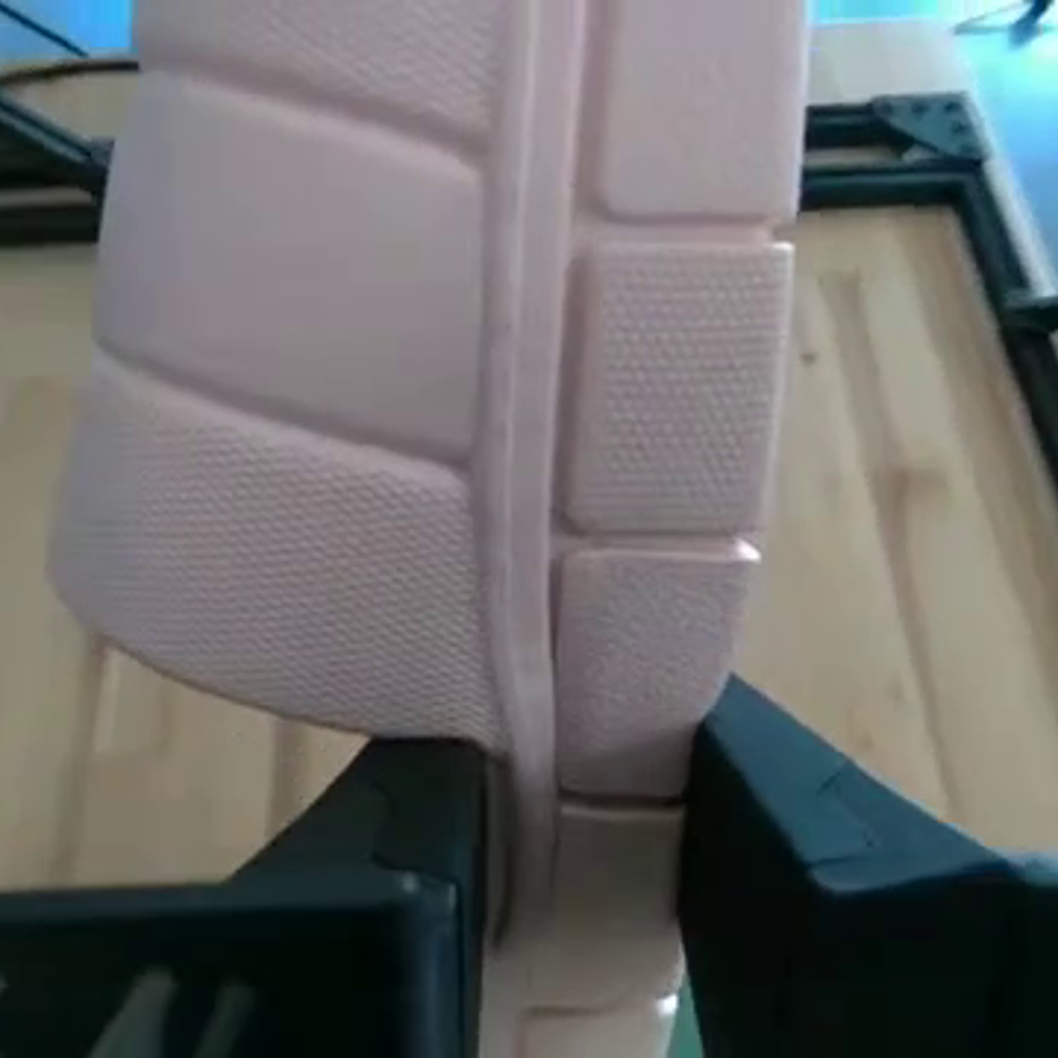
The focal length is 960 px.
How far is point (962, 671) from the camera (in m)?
0.462
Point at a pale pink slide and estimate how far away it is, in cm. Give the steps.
Pixel: (424, 451)
Endpoints: (76, 439), (749, 544)
Apparent span = sqrt((749 - 76)^2 + (544 - 439)^2) = 681 px
Physical span: about 6.0 cm
Depth = focal length * physical span / apparent span = 960 * 6.0 / 681 = 8.5 cm
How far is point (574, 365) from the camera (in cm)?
7.7
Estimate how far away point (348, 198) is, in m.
0.076
